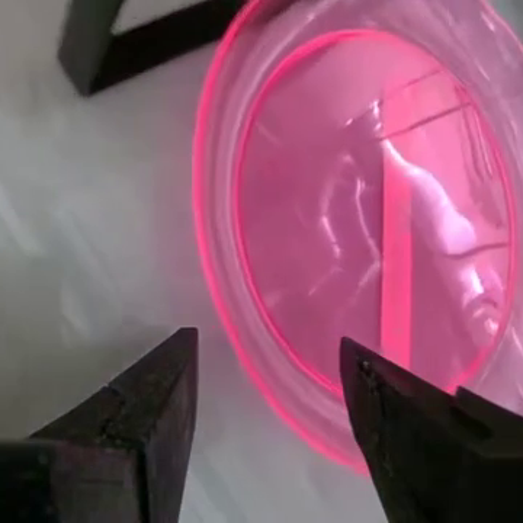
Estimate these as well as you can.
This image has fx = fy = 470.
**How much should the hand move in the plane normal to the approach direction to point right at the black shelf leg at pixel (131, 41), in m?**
0.031 m left and 0.066 m up

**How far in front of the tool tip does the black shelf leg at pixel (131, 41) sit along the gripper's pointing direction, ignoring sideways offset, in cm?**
3.0 cm

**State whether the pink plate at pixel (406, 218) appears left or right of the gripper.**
Right

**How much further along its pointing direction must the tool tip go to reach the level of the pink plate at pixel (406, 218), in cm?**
4.9 cm

